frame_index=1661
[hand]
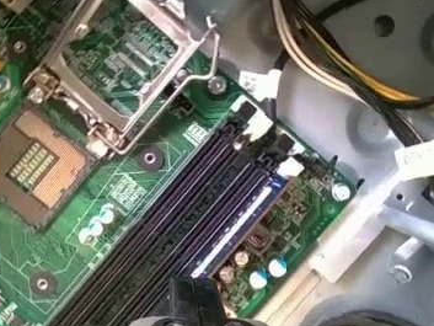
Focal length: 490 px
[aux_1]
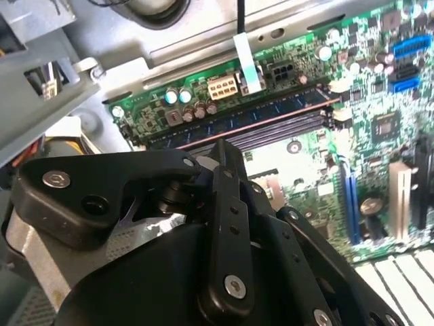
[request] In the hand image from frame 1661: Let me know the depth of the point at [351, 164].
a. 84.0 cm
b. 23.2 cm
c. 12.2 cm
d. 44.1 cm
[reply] b
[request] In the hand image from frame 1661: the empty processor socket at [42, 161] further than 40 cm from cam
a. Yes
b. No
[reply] b
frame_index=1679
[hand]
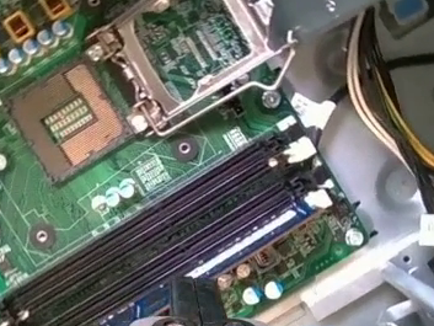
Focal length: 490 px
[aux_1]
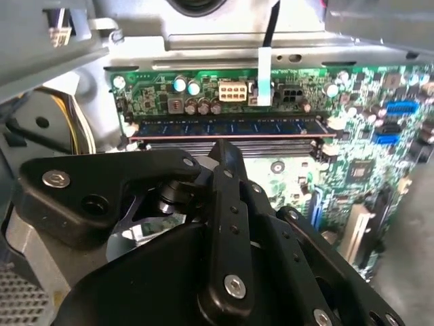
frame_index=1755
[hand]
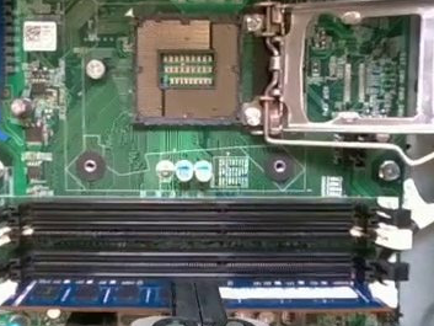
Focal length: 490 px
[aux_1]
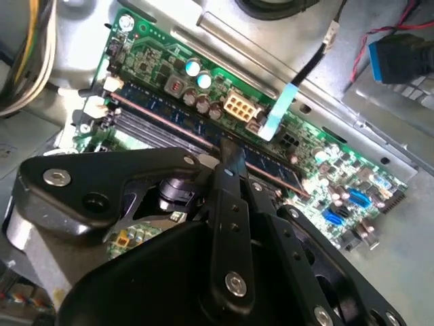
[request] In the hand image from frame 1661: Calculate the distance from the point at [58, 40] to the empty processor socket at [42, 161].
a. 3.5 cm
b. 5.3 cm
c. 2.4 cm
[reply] b
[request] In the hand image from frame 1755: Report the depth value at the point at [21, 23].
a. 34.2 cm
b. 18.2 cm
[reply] b
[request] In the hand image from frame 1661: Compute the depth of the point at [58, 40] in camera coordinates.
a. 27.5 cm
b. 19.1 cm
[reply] b
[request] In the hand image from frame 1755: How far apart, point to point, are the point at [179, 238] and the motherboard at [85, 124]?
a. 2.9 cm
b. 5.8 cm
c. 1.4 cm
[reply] b
